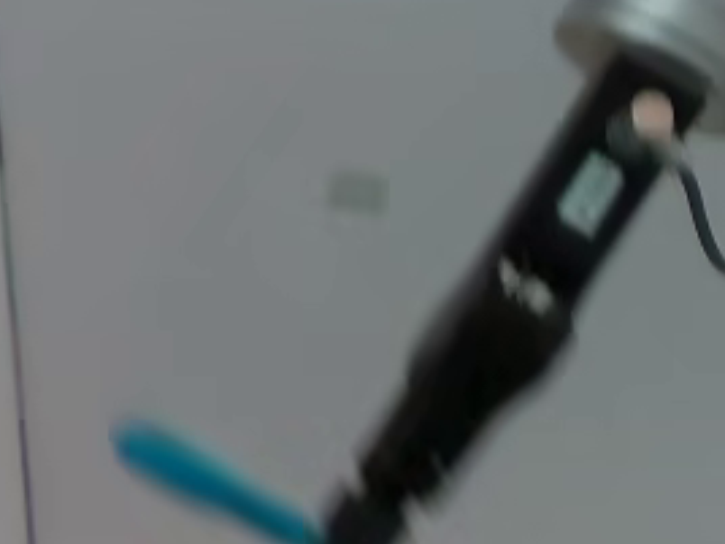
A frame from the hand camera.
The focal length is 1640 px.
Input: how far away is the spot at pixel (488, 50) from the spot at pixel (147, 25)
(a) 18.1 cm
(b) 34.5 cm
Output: (a) 18.1 cm
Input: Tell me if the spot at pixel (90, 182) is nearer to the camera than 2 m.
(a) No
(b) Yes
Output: (b) Yes
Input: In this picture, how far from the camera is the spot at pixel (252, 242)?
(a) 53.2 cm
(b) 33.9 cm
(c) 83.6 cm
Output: (c) 83.6 cm
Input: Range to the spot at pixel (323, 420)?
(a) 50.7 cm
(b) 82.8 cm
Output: (b) 82.8 cm
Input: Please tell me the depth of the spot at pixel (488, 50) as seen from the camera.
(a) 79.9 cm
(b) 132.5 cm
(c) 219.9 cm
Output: (a) 79.9 cm
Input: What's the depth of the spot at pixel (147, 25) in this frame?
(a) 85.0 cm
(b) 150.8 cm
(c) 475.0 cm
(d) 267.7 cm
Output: (a) 85.0 cm
